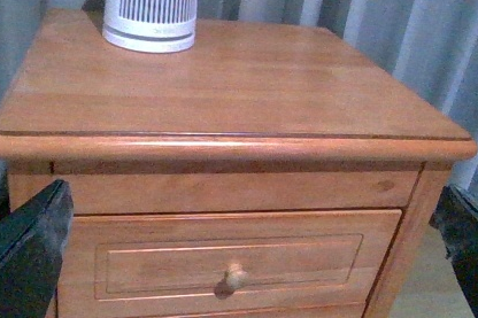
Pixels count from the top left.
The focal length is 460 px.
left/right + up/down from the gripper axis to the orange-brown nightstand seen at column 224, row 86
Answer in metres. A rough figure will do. right 0.01, down 0.17
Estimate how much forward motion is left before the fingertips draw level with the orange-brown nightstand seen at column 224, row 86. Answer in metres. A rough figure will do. 0.37
